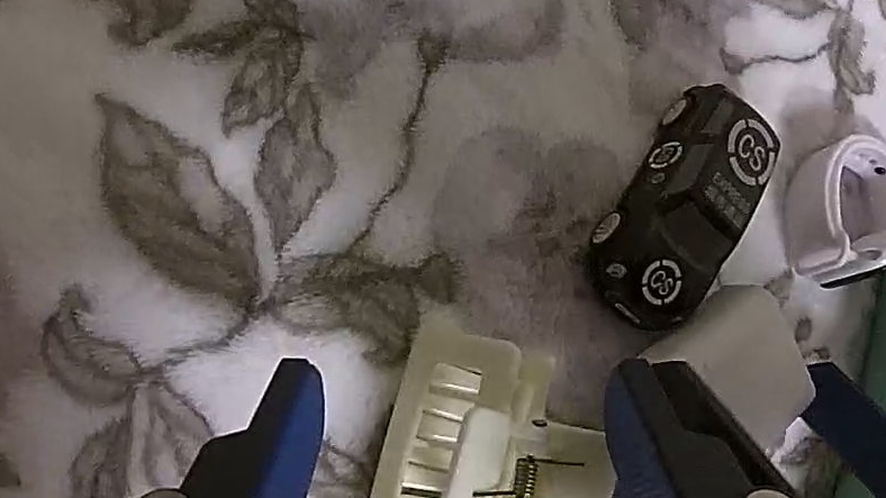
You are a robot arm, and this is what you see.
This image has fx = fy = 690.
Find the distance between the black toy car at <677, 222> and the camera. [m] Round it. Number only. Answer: 0.17
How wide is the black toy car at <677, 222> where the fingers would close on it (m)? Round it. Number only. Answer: 0.03
